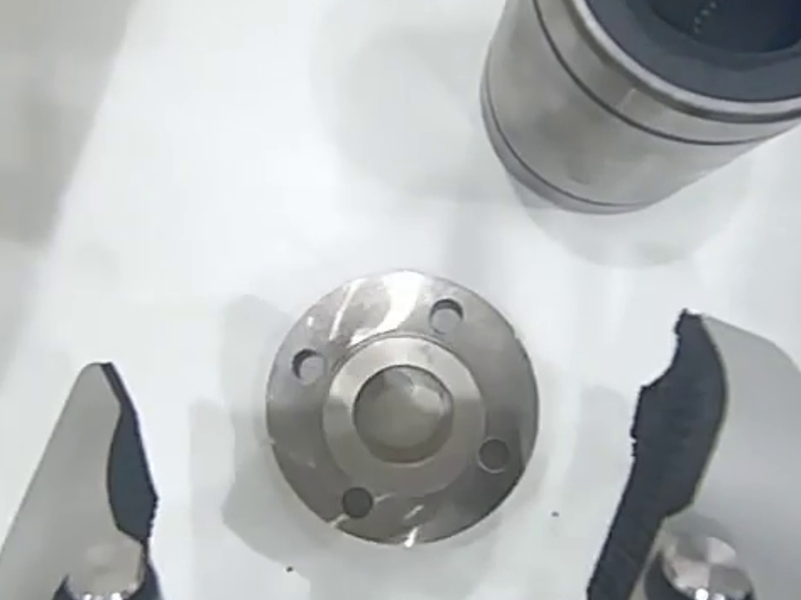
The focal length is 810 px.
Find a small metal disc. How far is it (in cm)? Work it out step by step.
Position in the image: (401, 386)
Edges: (402, 272), (402, 543)
Size in the image = 543 - 272 = 271 px
True size ~ 5.7 cm
Depth = focal length * true size / size in the image = 810 * 5.7 / 271 = 17.0 cm
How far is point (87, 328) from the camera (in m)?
0.17
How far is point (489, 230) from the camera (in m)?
0.17
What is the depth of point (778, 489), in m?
0.09
